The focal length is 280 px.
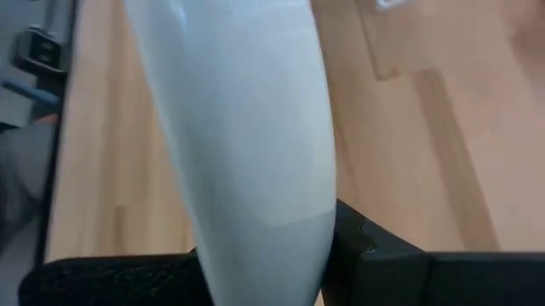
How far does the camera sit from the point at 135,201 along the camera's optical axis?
27.3 cm

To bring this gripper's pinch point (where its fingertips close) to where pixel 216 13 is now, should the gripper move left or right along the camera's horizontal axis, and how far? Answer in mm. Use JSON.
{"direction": "left", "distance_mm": 21}

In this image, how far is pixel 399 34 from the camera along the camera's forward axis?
0.215 meters

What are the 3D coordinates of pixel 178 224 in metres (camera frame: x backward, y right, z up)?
(-0.247, -0.082, -0.066)

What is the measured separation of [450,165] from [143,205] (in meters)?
0.260

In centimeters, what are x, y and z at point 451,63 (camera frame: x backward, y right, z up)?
(-19.5, 12.8, 6.2)

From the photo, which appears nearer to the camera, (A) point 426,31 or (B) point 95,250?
(A) point 426,31

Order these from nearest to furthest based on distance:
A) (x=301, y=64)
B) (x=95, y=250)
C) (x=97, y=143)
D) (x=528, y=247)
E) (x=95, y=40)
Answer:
(x=301, y=64)
(x=528, y=247)
(x=95, y=250)
(x=97, y=143)
(x=95, y=40)

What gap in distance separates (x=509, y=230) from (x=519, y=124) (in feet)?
0.216

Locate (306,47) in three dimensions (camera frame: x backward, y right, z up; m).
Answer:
(-0.064, 0.008, 0.024)

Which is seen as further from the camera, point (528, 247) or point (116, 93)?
point (116, 93)

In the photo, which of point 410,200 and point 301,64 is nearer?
point 301,64

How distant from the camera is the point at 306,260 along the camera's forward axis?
0.063 metres

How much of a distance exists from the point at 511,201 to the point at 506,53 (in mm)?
99

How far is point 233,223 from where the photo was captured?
0.180 feet

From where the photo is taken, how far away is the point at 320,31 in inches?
9.54

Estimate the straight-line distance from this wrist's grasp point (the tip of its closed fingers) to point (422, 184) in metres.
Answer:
0.117

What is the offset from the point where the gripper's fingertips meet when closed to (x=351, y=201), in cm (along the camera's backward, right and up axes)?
(-8.8, 4.7, -1.8)

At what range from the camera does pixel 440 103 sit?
192mm

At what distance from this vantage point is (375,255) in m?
0.058

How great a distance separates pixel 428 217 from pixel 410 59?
0.115 meters

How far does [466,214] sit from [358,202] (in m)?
0.064

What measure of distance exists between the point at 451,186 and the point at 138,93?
12.24 inches

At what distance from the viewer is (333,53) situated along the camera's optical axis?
23.3 cm

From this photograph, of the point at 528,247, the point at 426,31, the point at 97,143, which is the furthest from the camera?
the point at 97,143

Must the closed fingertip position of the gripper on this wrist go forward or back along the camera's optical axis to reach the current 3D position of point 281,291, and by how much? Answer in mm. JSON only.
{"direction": "back", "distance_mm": 49}

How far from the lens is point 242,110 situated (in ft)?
0.177
